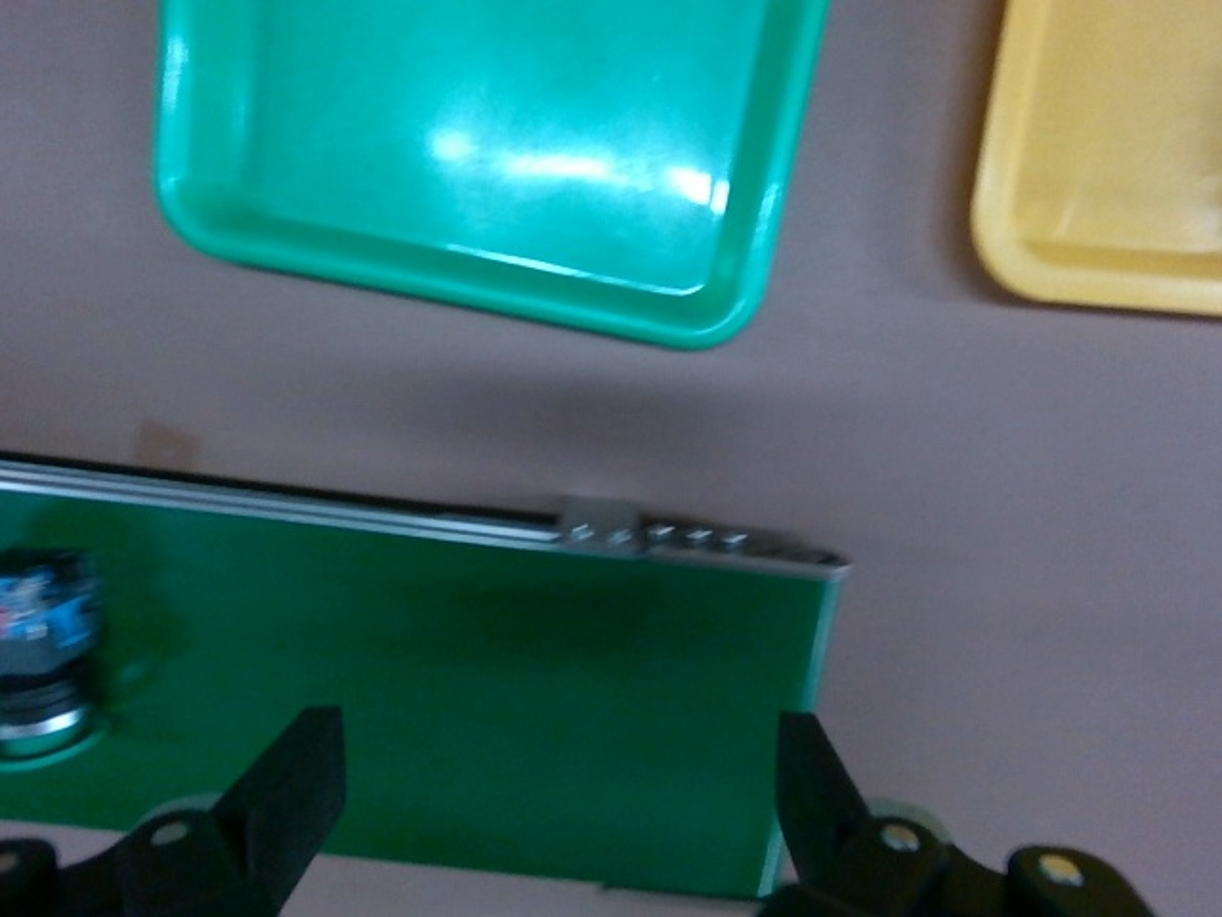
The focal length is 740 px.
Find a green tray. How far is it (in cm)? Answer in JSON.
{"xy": [548, 161], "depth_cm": 31.5}
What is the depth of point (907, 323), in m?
0.330
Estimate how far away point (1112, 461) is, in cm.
34.2
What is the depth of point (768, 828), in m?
0.313
